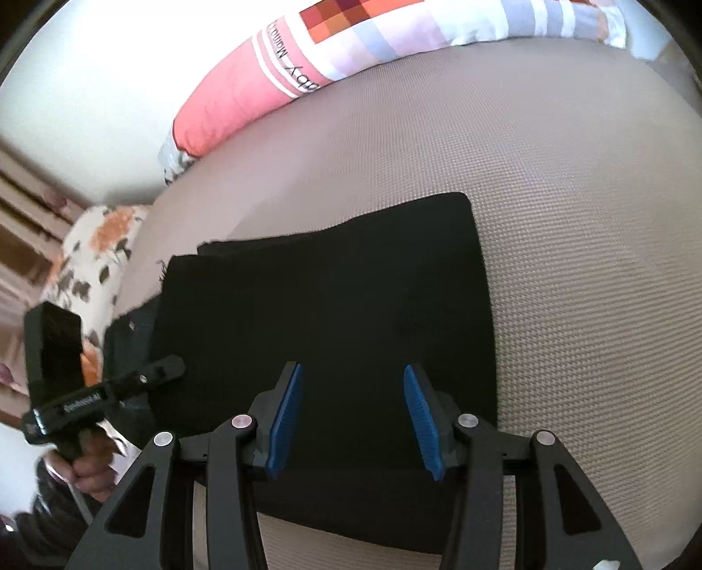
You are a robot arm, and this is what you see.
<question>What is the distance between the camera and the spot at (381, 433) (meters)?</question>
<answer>around 0.132 m</answer>
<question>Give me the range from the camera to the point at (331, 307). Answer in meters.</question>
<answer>around 0.176 m</answer>
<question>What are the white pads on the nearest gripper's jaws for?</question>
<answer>The pads on the nearest gripper's jaws are blue, not white, and they look meant for gripping things.</answer>
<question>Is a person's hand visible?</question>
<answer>Yes, at the left.</answer>
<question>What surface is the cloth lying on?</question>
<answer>It is lying on a beige, textured padded surface.</answer>
